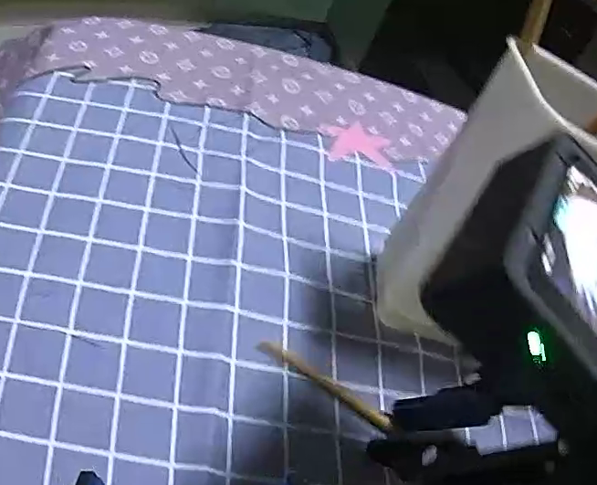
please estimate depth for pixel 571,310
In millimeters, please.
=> 118
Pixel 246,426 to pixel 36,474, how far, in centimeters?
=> 9.6
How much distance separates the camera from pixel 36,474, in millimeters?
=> 196
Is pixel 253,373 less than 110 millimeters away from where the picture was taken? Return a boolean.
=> False
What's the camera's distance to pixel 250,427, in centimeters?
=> 24.4
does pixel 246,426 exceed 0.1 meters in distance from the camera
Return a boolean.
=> True
